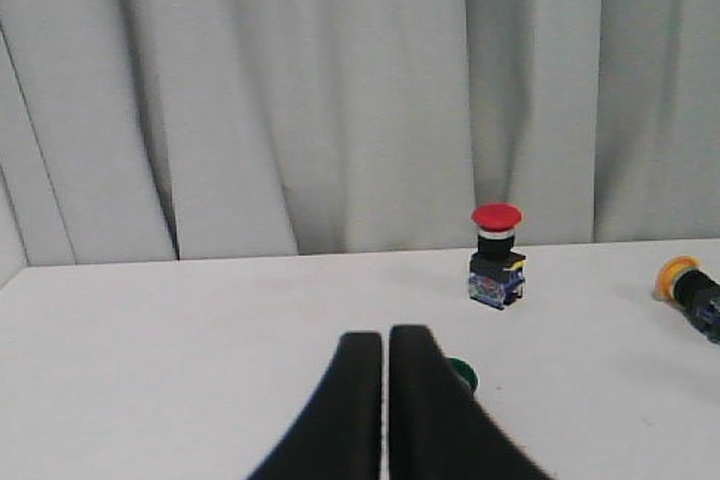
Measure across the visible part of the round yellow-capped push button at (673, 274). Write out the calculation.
Real span ≈ 4.0 cm
Endpoints: (656, 297), (688, 256)
Span in pixels = sqrt((688 - 656)^2 + (297 - 256)^2) = 52 px
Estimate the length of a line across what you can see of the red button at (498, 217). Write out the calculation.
Real span ≈ 3.8 cm
Endpoints: (472, 217), (521, 217)
Span in pixels = 521 - 472 = 49 px
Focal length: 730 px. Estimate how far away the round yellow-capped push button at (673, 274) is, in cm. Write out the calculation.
Distance = focal length * real span / span in pixels = 730 * 4.0 / 52 = 56.2 cm
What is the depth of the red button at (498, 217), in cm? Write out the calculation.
Distance = focal length * real span / span in pixels = 730 * 3.8 / 49 = 56.6 cm
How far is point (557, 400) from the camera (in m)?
0.47
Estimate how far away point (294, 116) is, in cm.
66.7
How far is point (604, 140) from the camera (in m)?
0.67
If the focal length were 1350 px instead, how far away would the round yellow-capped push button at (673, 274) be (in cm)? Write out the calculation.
Distance = focal length * real span / span in pixels = 1350 * 4.0 / 52 = 103.8 cm
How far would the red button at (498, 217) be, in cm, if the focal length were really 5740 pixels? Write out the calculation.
Distance = focal length * real span / span in pixels = 5740 * 3.8 / 49 = 445.1 cm
